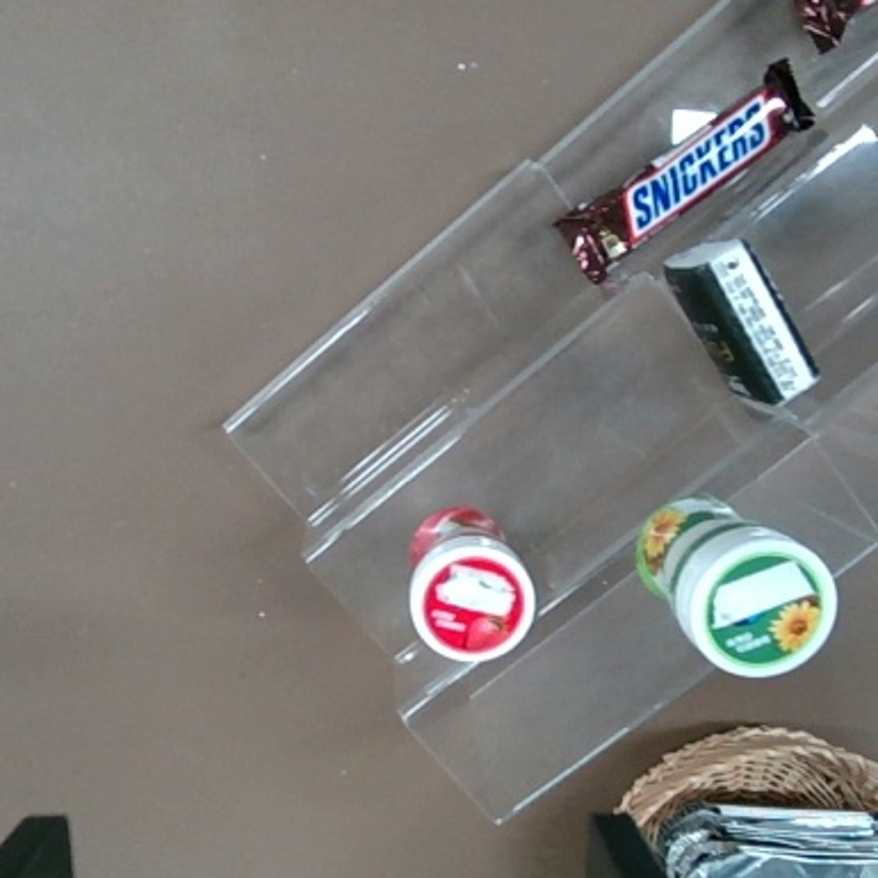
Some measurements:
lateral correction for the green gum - right 0.14 m
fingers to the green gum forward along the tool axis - 0.17 m
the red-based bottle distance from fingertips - 0.24 m
